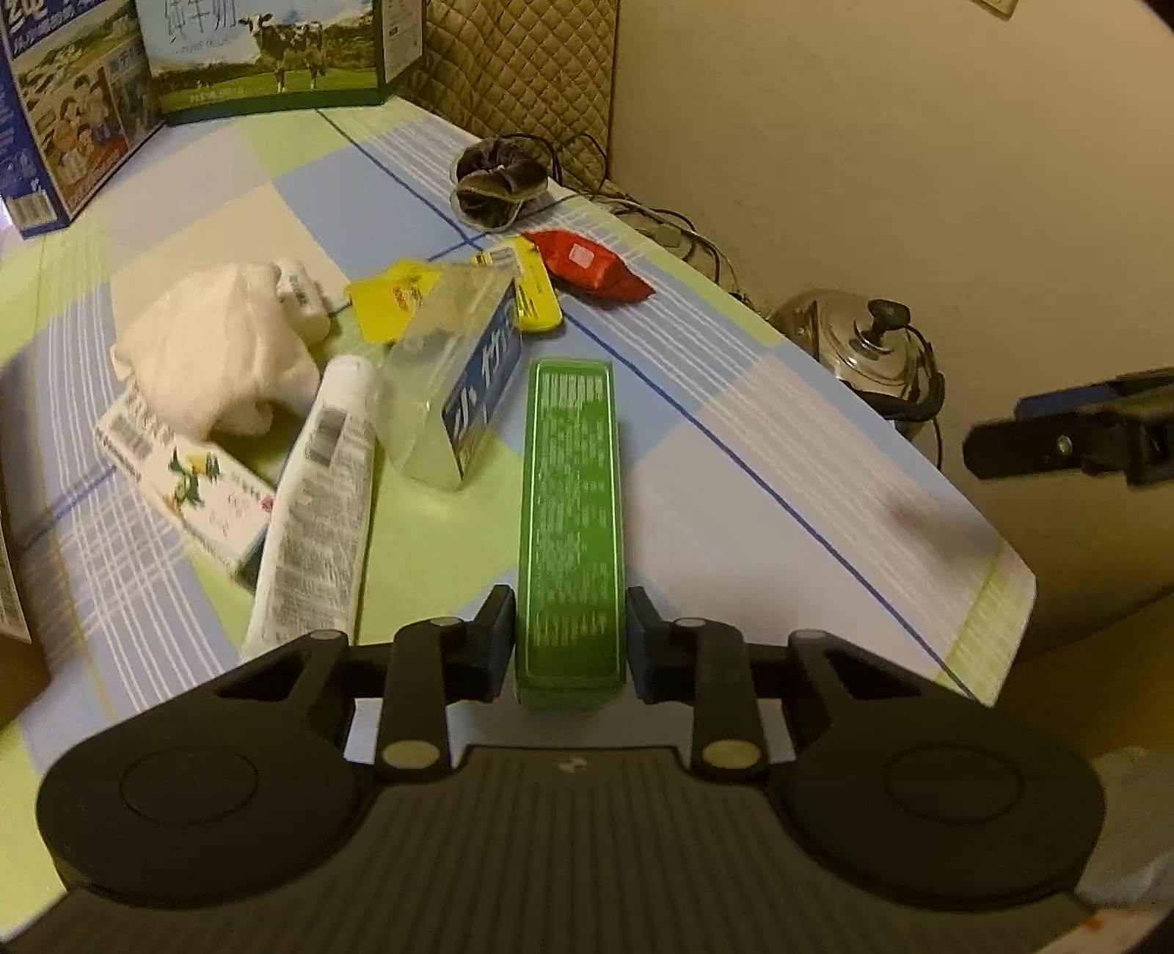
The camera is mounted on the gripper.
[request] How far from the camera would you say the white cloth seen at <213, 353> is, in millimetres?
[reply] 183 mm
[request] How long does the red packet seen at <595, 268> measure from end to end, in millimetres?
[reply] 72 mm
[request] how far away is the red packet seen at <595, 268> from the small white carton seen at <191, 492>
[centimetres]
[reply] 21.6 cm
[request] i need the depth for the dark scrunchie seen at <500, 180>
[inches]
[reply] 11.6 in
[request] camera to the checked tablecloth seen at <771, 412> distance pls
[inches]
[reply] 10.5 in
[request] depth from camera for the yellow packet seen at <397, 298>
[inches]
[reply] 9.9 in
